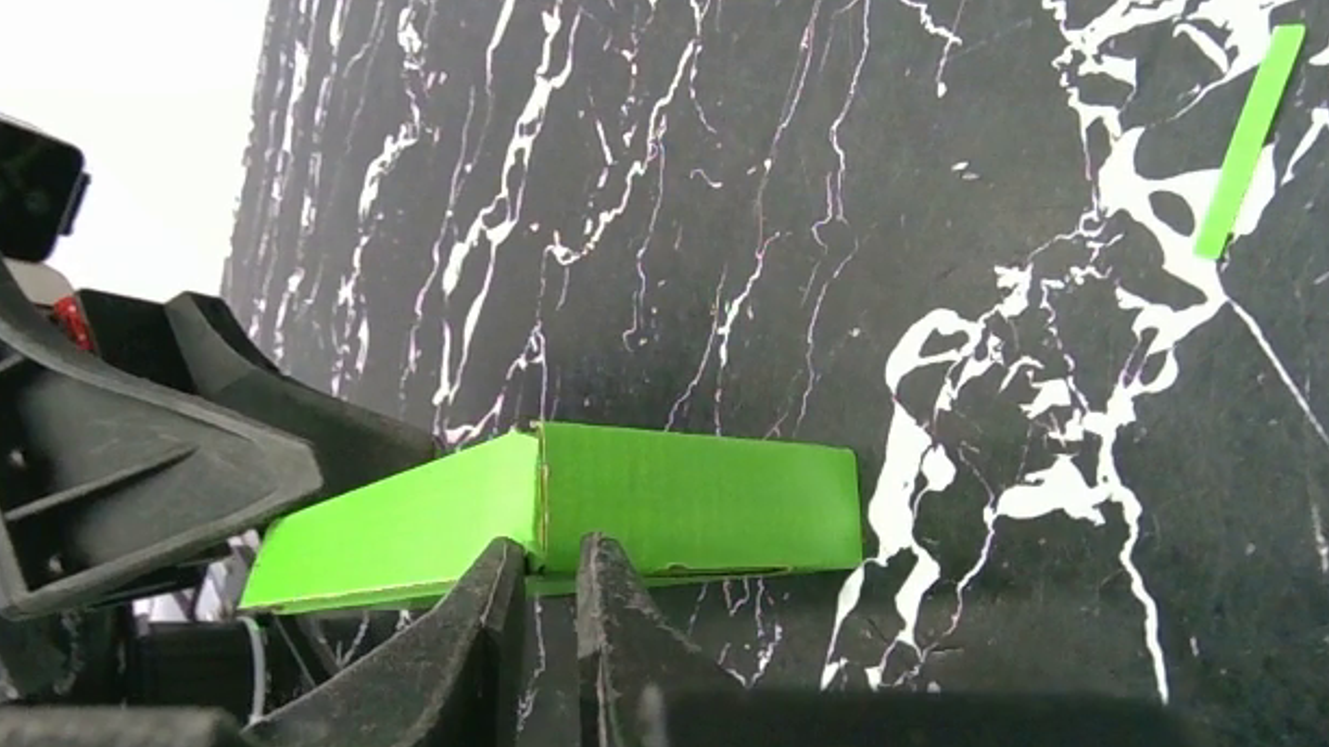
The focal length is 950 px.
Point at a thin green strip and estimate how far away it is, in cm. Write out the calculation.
Position in the image: (1284, 46)
Edge pixels: (1206, 256), (1291, 24)
Span in pixels = √((1291 - 1206)² + (256 - 24)²) = 247 px
Physical span ≈ 3.5 cm
Distance from the camera = focal length × physical span / span in pixels = 950 × 3.5 / 247 = 13.5 cm
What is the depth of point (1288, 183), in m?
0.14
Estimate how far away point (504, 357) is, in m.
0.32
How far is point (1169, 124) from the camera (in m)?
0.15
